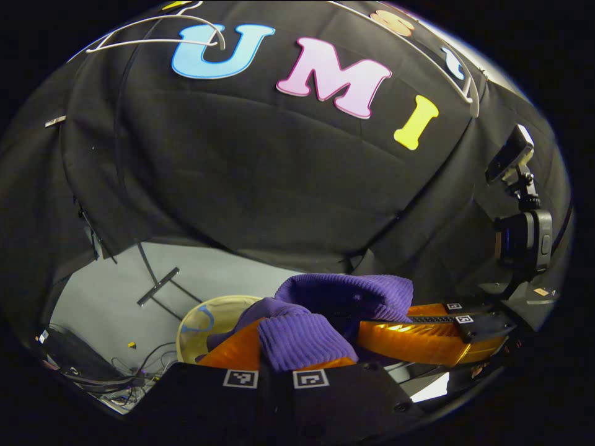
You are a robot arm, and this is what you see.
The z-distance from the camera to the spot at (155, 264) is 74 centimeters.
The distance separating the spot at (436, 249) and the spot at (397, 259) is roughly 18 centimeters.
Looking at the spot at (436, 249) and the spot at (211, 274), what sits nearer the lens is the spot at (436, 249).
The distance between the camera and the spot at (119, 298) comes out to 56 centimeters.
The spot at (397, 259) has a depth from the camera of 77 centimeters.
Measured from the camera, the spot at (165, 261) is 77 centimeters away.
